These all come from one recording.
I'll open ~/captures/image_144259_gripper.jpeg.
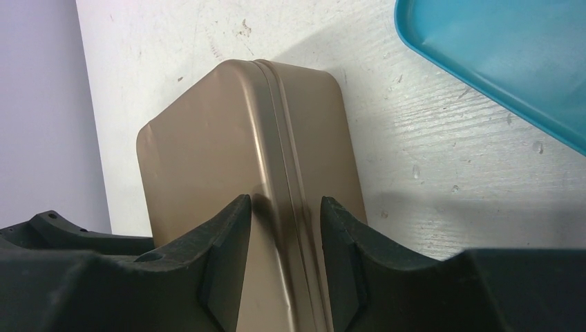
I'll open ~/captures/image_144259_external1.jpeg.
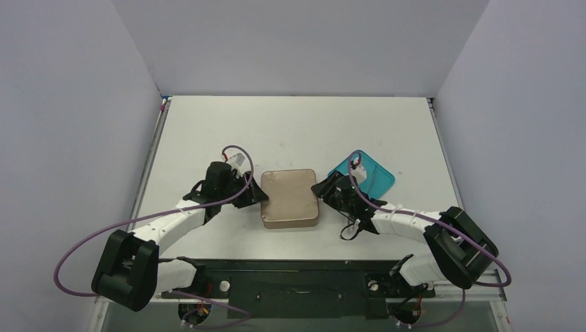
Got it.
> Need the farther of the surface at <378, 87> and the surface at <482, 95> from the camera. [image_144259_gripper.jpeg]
The surface at <378, 87>.
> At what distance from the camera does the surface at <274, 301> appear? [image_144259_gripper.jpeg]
14.6 centimetres.
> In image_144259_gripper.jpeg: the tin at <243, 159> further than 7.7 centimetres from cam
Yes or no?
Yes.
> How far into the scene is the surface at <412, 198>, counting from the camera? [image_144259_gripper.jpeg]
16.5 centimetres.
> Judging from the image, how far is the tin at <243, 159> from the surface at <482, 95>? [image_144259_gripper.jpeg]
11.7 centimetres.
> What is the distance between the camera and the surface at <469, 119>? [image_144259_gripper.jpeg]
14.1 centimetres.
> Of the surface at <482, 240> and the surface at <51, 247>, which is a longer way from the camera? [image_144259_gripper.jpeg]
The surface at <51, 247>.
